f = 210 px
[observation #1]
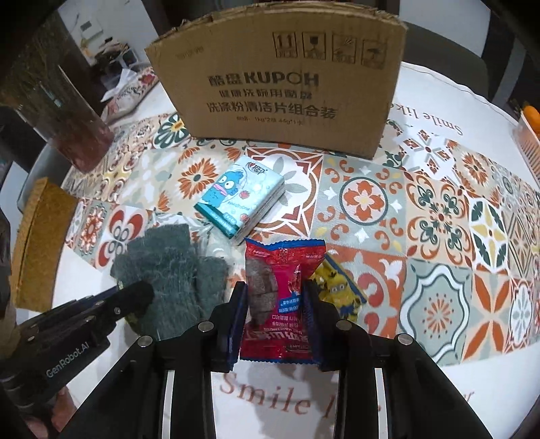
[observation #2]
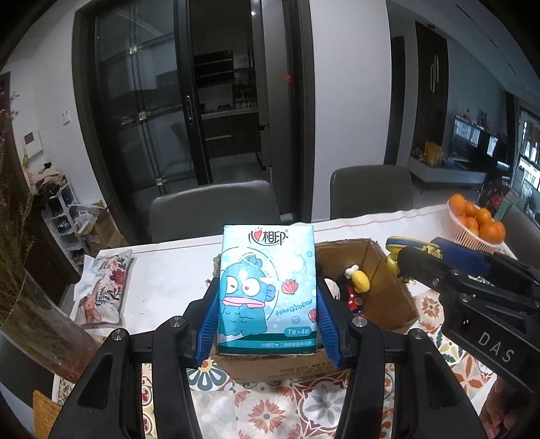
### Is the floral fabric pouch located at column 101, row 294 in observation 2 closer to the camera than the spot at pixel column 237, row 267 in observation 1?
No

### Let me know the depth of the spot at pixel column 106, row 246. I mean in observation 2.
124.0 centimeters

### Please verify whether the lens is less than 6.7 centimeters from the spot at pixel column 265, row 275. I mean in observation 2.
No

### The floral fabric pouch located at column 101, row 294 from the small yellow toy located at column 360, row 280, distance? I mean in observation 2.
51.0 centimeters

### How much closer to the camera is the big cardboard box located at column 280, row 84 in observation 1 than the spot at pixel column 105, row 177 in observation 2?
101.6 centimeters

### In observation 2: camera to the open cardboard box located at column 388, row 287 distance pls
24.6 centimeters

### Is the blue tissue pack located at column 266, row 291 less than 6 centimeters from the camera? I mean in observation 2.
No

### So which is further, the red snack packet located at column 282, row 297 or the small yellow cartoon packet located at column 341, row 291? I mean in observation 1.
The small yellow cartoon packet

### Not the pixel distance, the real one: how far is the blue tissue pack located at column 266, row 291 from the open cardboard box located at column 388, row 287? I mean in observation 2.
22.8 centimeters

